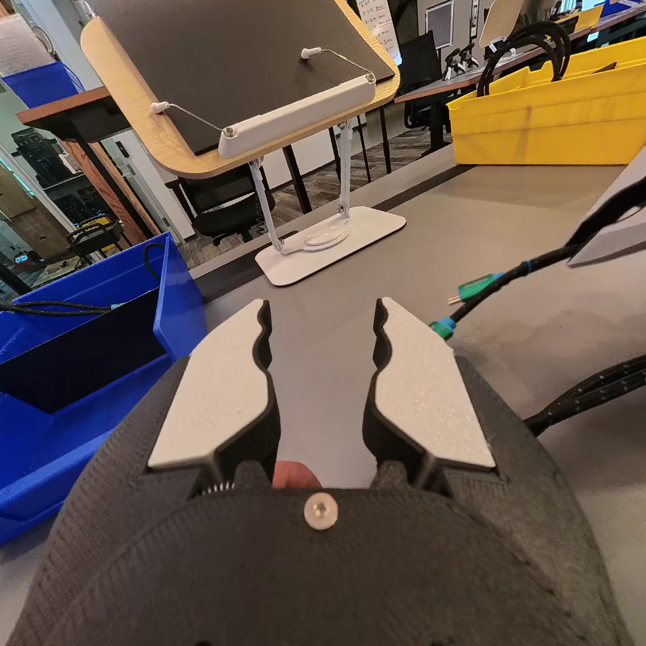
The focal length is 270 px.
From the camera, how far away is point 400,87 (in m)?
3.969

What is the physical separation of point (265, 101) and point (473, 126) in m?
0.366

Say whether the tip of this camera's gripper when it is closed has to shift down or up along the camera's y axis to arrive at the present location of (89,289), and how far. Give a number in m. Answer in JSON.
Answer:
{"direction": "up", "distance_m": 0.035}

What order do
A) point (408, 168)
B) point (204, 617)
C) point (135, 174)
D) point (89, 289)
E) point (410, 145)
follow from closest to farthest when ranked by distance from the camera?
1. point (204, 617)
2. point (89, 289)
3. point (408, 168)
4. point (135, 174)
5. point (410, 145)

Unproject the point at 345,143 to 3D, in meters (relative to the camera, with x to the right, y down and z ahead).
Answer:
(0.032, -0.255, 0.386)

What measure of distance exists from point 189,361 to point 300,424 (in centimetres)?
13.9

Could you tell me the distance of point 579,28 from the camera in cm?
218.6

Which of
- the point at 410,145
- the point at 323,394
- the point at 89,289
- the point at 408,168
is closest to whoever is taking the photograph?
the point at 323,394

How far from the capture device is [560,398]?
14.5 cm

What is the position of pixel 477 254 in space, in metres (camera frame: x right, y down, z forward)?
(0.172, -0.076, 0.301)

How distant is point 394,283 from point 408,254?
0.063m

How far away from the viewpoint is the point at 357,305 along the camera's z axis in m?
0.299

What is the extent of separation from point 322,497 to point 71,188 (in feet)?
17.760

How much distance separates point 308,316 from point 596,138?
0.437 metres

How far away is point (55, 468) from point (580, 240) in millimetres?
378

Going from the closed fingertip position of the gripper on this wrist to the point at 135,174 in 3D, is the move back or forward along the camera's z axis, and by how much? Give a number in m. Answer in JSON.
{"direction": "forward", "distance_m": 2.982}

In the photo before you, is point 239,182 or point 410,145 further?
point 410,145

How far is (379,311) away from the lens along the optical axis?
117mm

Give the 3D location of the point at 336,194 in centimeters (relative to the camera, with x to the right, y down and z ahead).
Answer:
(15.9, -153.6, 325.1)

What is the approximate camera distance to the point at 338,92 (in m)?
0.311

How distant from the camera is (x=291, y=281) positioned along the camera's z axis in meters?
0.376

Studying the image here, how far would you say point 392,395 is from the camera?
0.250ft

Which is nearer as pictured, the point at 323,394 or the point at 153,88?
the point at 323,394

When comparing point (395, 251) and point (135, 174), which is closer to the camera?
point (395, 251)

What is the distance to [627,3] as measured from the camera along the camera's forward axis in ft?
7.236

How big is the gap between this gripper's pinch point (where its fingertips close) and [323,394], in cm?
10.6

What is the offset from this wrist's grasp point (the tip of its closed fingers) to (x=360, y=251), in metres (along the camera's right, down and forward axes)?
(0.053, -0.092, 0.247)
